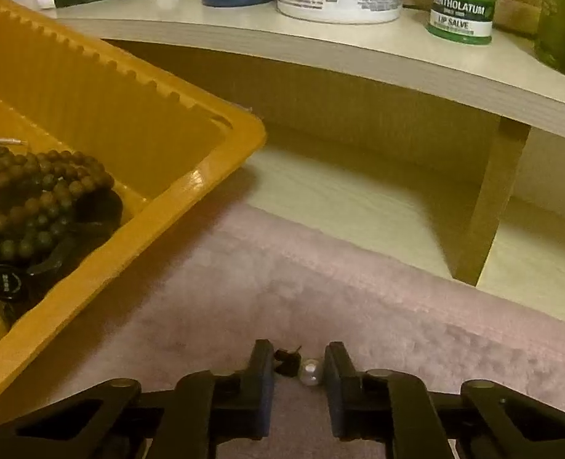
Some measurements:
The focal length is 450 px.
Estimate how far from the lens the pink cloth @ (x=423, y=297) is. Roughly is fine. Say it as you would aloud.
twenty centimetres
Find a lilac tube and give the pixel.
lilac tube not visible
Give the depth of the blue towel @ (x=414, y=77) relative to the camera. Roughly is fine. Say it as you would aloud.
not in this picture
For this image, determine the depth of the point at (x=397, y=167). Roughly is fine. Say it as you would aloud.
twenty-nine centimetres
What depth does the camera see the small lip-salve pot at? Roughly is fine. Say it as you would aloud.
seventeen centimetres
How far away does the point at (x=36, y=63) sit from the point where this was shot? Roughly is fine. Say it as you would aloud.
twenty-six centimetres
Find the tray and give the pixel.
(x=54, y=82)
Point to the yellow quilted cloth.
not in the image
